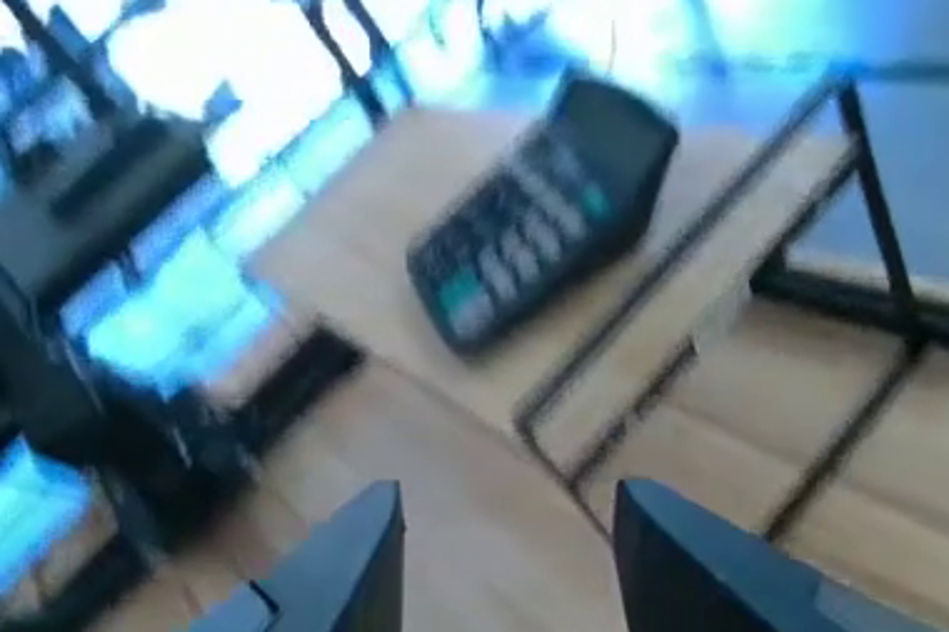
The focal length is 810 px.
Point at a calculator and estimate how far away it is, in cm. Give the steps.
Location: (548, 208)
Edges: (441, 336), (650, 105)
Size in the image = sqrt((650 - 441)^2 + (336 - 105)^2) = 312 px
True size ≈ 14.4 cm
Distance from the camera = focal length * true size / size in the image = 810 * 14.4 / 312 = 37.4 cm
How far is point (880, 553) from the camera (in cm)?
37.7
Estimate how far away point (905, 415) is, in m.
0.415
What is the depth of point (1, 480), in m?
0.941
